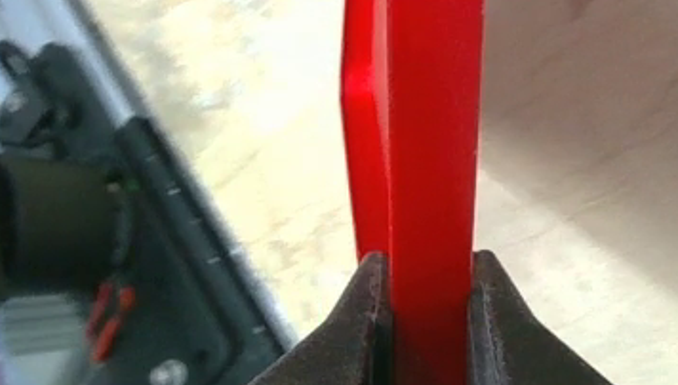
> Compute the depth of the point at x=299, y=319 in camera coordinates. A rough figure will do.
approximately 35 centimetres
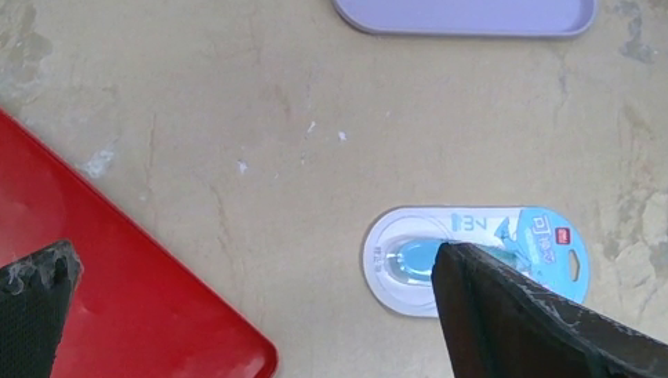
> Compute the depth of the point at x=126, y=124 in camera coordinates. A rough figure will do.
approximately 36 centimetres
